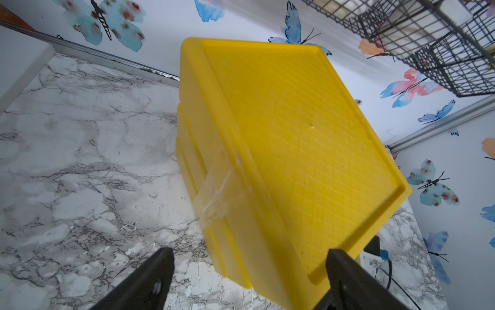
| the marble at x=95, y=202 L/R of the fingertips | Left |
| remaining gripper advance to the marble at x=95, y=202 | 0.14 m |
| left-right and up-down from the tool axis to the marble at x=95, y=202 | Left by 0.23 m / down by 0.08 m |
